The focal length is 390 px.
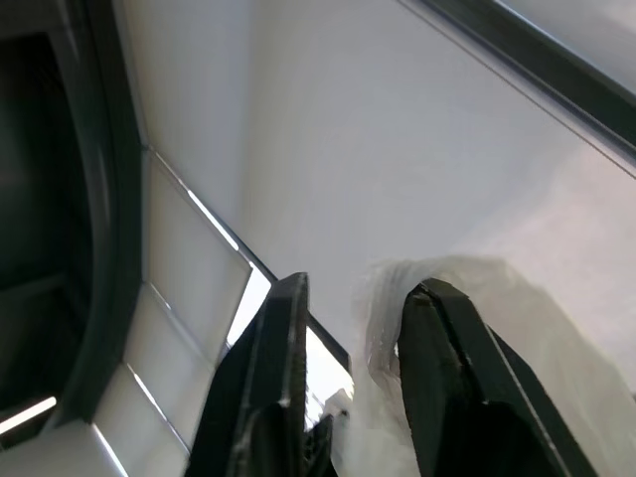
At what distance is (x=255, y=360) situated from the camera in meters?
0.068

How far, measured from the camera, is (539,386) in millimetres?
66

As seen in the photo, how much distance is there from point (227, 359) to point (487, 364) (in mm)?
45

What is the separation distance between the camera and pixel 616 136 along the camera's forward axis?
576mm

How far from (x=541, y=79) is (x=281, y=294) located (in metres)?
0.696

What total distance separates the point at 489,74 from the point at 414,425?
28.49 inches

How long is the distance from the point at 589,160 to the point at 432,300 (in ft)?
2.263

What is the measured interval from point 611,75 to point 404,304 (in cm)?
66.9

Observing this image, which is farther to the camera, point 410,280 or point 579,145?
point 579,145

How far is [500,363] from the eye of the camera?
0.066 m

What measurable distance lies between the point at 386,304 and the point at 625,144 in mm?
676

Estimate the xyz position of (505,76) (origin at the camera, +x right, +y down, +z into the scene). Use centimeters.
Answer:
(32.1, -27.0, 64.6)

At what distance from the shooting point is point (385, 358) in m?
0.095

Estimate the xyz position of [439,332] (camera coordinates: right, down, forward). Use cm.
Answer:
(2.4, 1.8, 7.4)

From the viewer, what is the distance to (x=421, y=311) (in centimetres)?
8.1

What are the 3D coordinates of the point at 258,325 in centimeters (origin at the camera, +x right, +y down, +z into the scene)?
(-1.0, 1.7, 7.6)

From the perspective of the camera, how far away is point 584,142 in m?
0.611

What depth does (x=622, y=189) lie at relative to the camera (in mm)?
600

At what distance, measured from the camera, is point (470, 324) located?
7.3 cm
